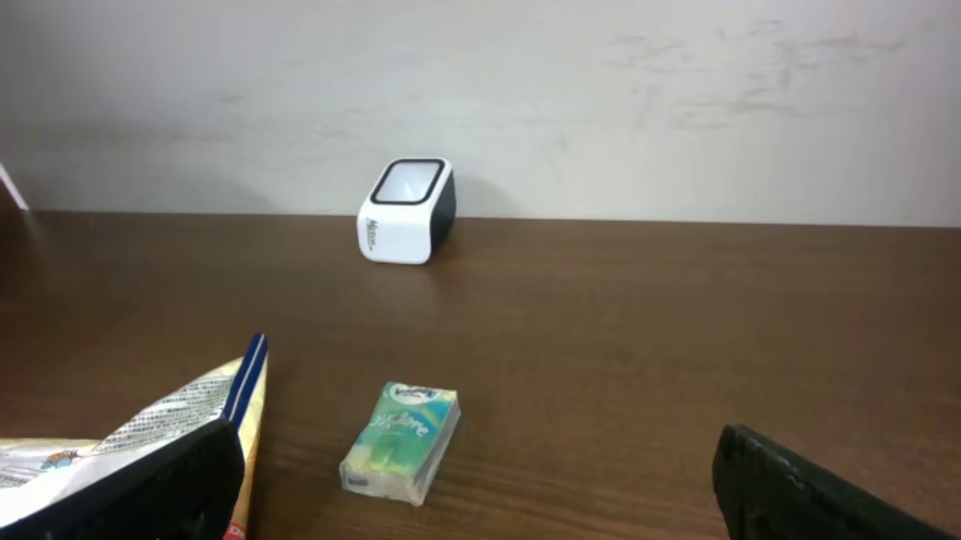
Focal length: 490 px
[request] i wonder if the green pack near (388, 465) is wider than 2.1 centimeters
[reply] Yes
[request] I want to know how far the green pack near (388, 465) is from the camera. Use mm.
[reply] 276 millimeters
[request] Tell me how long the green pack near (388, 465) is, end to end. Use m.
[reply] 0.071 meters
